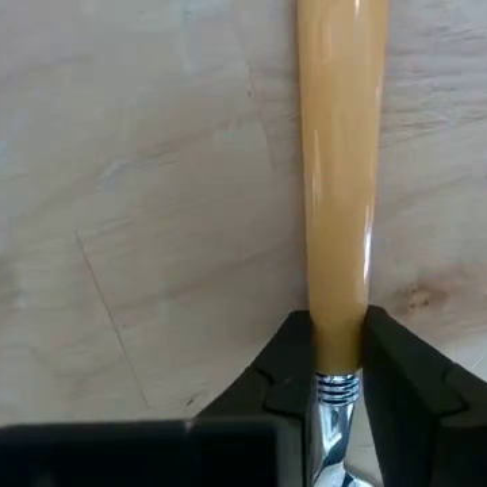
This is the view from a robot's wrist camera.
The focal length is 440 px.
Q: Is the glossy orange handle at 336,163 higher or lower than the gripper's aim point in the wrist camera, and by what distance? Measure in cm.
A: up 4.2cm
